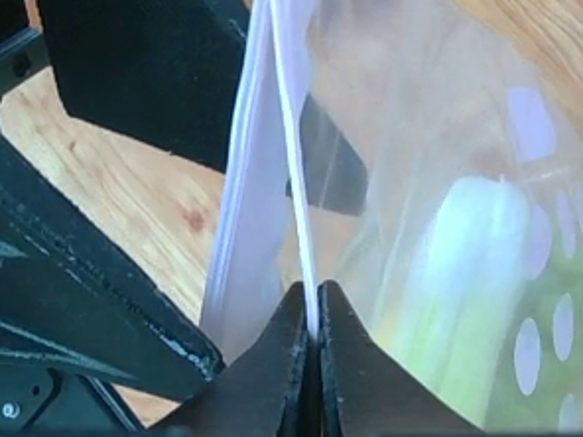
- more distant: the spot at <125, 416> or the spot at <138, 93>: the spot at <125, 416>
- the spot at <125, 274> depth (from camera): 11.0cm
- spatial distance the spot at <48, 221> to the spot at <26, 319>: 2.6cm
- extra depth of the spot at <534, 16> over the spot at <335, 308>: 32.4cm
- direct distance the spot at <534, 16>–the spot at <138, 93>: 35.2cm
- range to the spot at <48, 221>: 10.6cm
